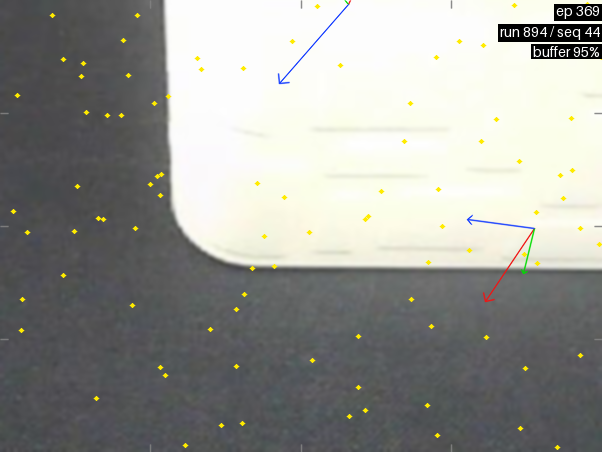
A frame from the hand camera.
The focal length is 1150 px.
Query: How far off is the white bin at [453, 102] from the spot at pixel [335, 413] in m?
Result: ~0.118 meters
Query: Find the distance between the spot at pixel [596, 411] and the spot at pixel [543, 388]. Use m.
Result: ~0.019 meters
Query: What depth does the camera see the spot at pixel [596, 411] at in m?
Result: ~0.429 meters
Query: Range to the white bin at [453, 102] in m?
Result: ~0.373 meters
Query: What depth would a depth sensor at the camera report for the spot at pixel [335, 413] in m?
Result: ~0.412 meters
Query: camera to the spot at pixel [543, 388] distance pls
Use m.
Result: ~0.433 meters
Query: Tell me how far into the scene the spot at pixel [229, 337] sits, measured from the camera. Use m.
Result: ~0.427 meters
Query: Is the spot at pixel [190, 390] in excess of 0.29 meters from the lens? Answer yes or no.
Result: yes
